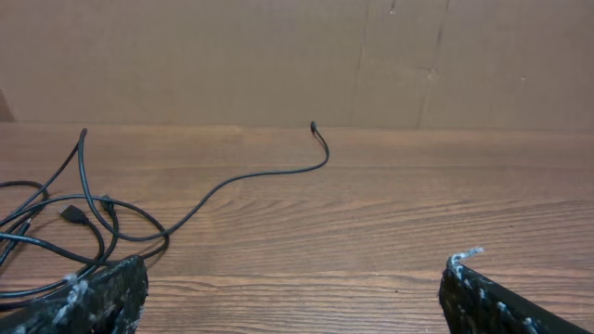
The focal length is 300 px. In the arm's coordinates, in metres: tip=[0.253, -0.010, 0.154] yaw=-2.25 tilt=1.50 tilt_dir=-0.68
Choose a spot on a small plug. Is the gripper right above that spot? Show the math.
Small plug: at (71, 212)
Going straight down, the gripper lands: below the picture
Error right in the picture ≈ -0.262 m
Error up in the picture ≈ 0.215 m
Picture right, in the arm's axes = (cos(yaw), sin(yaw)) = (cos(-2.25), sin(-2.25)) = (-0.628, -0.778)
Picture up, in the arm's axes = (-sin(yaw), cos(yaw)) = (0.778, -0.628)
Move = error right · picture right + error up · picture up = -0.262 · (-0.628, -0.778) + 0.215 · (0.778, -0.628) = (0.332, 0.069) m
Target = tip + move = (0.253, -0.010) + (0.332, 0.069) = (0.585, 0.059) m
Distance to move = √(0.332² + 0.069²) = 0.339 m
Lined up (within 0.02 m)? 0.339 ≥ 0.02, so no
